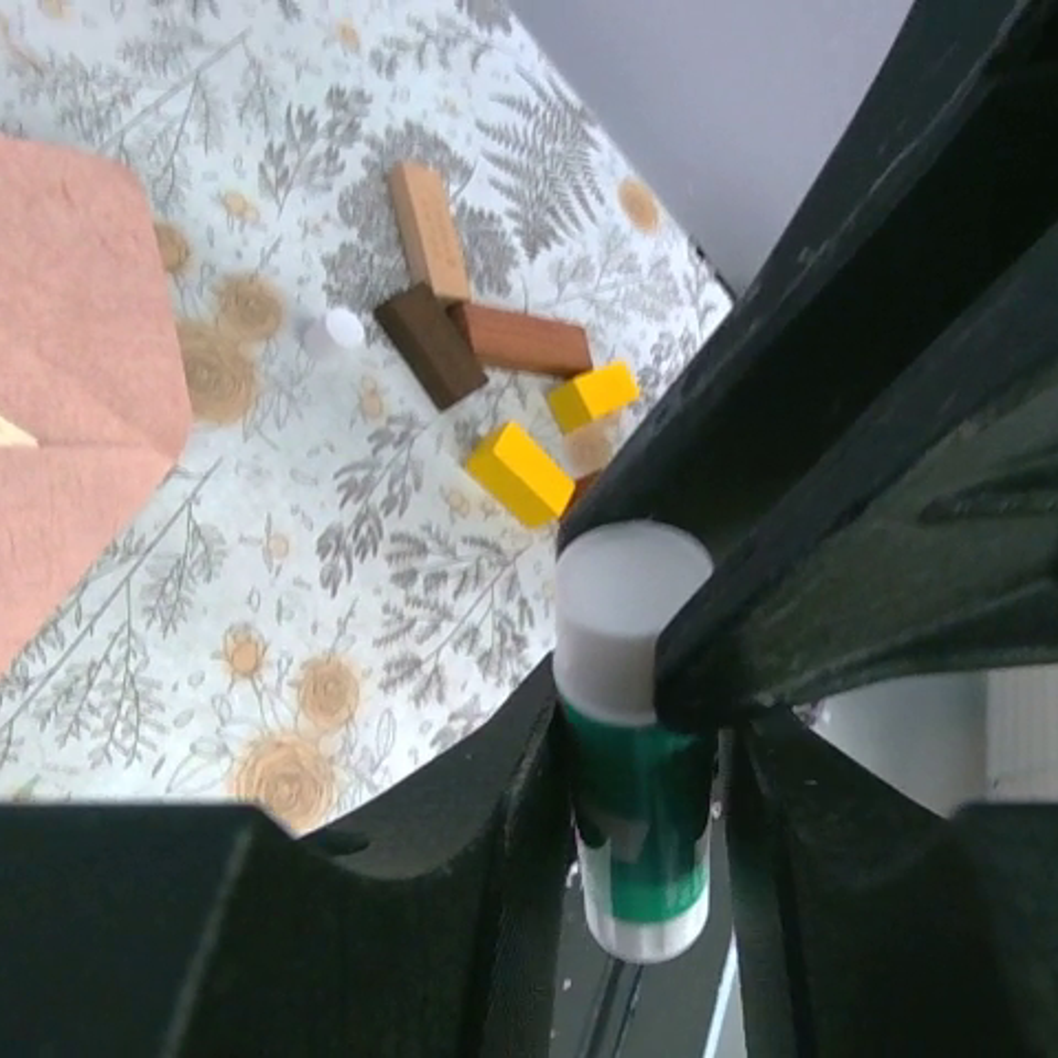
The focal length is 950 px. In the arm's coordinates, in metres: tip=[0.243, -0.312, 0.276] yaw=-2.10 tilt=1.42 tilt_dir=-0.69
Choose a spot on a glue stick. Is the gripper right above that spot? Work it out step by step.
Glue stick: at (631, 567)
Where the gripper would land: (651, 658)
Gap right in the image ≈ -0.036 m
Gap up in the image ≈ -0.007 m, ignoring height (the point only appears above the landing spot because of the viewpoint)
Image right, in the arm's axes = (cos(yaw), sin(yaw)) = (cos(-2.10), sin(-2.10)) = (-0.505, -0.863)
Image up, in the arm's axes = (-sin(yaw), cos(yaw)) = (0.863, -0.505)
Move = gap right * image right + gap up * image up = -0.036 * (-0.505, -0.863) + (-0.007) * (0.863, -0.505) = (0.012, 0.035) m
Target = tip + move = (0.243, -0.312) + (0.012, 0.035) = (0.255, -0.277) m
Distance to move = sqrt(0.012^2 + 0.035^2) = 0.037 m
Lined up (within 0.02 m)? 0.037 >= 0.02, so no
